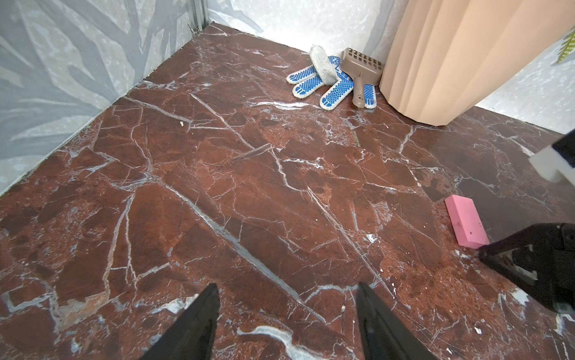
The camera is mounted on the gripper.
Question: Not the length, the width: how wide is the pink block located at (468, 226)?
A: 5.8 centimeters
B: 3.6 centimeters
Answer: B

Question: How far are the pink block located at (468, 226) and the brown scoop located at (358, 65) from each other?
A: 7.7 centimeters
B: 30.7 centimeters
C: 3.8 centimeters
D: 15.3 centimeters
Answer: B

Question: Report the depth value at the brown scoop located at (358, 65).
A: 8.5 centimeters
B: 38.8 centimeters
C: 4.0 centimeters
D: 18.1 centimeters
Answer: B

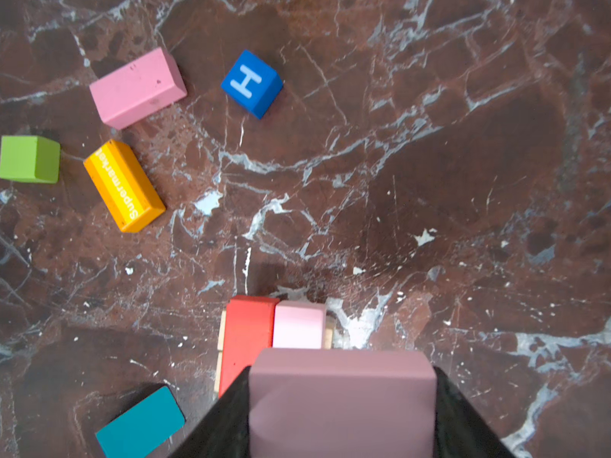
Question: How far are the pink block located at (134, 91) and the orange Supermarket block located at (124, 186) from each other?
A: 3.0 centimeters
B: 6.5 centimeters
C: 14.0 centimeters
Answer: B

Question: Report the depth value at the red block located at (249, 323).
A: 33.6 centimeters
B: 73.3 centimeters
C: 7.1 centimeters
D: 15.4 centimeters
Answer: D

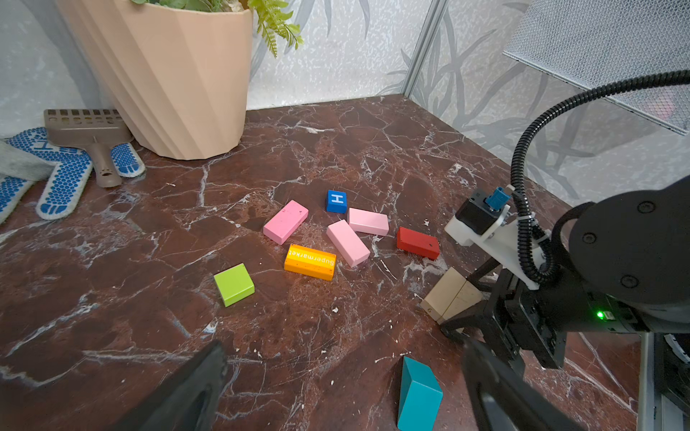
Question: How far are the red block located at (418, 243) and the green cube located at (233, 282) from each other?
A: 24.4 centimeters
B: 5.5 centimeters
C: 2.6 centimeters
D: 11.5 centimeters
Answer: A

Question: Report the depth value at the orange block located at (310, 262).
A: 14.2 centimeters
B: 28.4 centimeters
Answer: B

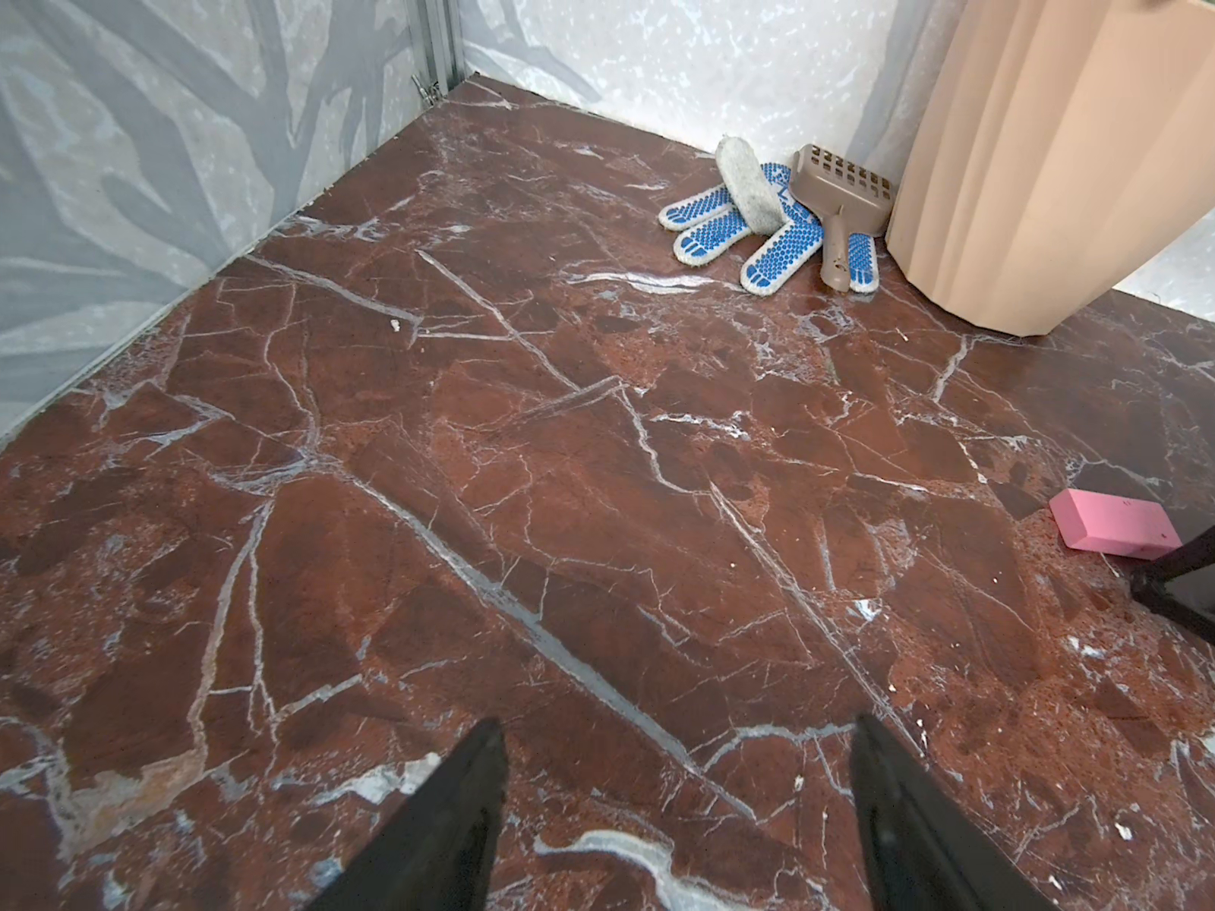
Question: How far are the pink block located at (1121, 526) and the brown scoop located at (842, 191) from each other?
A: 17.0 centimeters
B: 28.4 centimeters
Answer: B

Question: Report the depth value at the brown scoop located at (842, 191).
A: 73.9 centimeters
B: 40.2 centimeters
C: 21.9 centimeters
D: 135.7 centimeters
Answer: B

